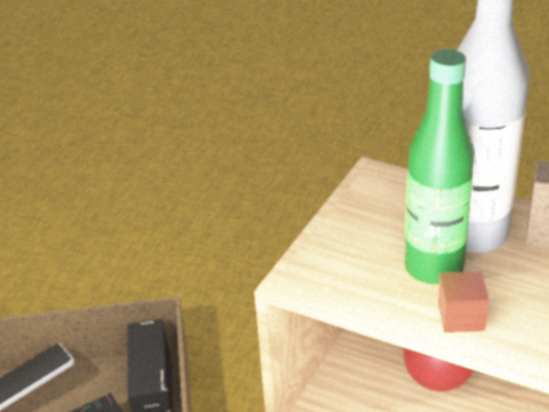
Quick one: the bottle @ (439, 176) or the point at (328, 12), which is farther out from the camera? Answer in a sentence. Checking the point at (328, 12) against the bottle @ (439, 176), the farther from the camera turns out to be the point at (328, 12).
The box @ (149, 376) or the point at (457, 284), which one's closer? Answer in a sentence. Of the point at (457, 284) and the box @ (149, 376), the camera is closer to the point at (457, 284).
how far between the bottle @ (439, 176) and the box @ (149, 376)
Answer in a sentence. The distance separating the bottle @ (439, 176) and the box @ (149, 376) is roughly 85 cm.
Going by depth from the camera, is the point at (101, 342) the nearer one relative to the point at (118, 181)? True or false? True.
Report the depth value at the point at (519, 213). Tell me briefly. The point at (519, 213) is at a depth of 101 cm.
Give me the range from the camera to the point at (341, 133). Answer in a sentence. The camera sees the point at (341, 133) at a depth of 228 cm.
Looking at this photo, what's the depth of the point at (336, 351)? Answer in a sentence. From where the picture was taken, the point at (336, 351) is about 114 cm away.
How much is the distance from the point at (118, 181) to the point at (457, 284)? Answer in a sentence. From the point at (118, 181) to the point at (457, 284) it is 140 cm.
